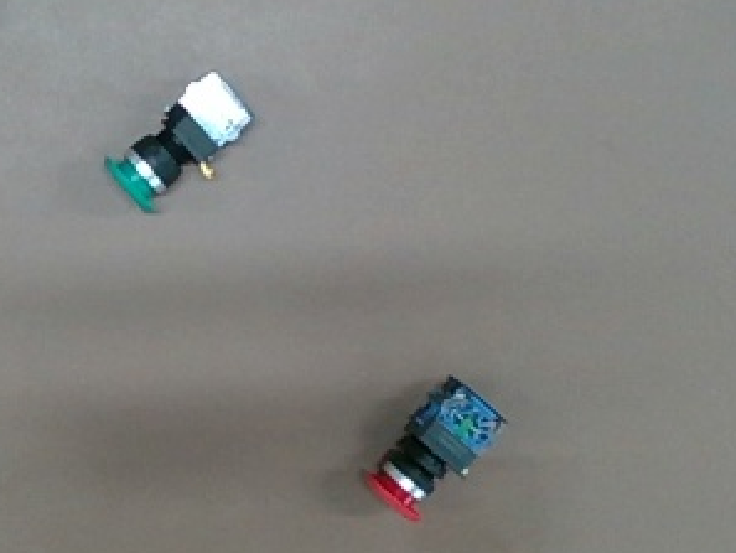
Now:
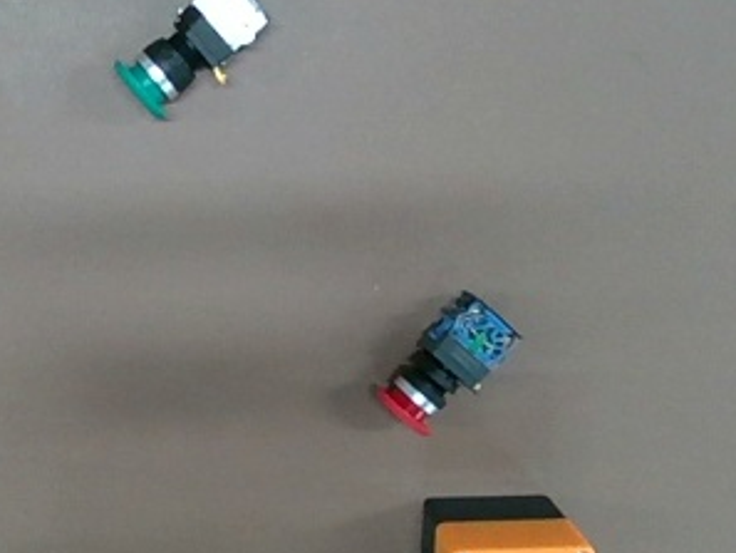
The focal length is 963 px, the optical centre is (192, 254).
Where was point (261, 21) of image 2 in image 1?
[245, 117]
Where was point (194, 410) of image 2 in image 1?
[185, 497]
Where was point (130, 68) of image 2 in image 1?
[119, 163]
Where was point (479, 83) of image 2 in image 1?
[458, 173]
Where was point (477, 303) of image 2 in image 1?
[462, 389]
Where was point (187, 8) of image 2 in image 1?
[173, 106]
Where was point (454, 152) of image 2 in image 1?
[436, 240]
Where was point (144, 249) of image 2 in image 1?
[135, 338]
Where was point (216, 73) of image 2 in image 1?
[203, 167]
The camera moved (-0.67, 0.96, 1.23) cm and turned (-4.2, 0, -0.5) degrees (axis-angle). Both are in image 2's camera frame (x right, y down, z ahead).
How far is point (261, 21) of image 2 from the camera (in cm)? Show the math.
In image 1: (245, 117)
Lens distortion: small
Corrected for the turn = (245, 117) rotated by (4.2, 0, 0.5) degrees = (247, 45)
Disparity in y = 45 − 21 = 24 px
Pixels from centre = 45 − 254 = -209 px
Depth = (focal length × move down − pixels from centre × move ahead) ÷ disparity = (963 × 0.96 − (-209) × 1.23) ÷ 24 = (924.48 − (-257.07)) ÷ 24 = 1181.55 ÷ 24 = 49.2 cm
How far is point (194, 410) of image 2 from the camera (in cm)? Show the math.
In image 1: (185, 497)
Lens distortion: small
Corrected for the turn = (185, 497) rotated by (4.2, 0, 0.5) degrees = (183, 423)
Disparity in y = 423 − 410 = 13 px
Pixels from centre = 423 − 254 = 169 px
Depth = (focal length × move down − pixels from centre × move ahead) ÷ disparity = (963 × 0.96 − 169 × 1.23) ÷ 13 = (924.48 − 207.87) ÷ 13 = 716.61 ÷ 13 = 55.1 cm
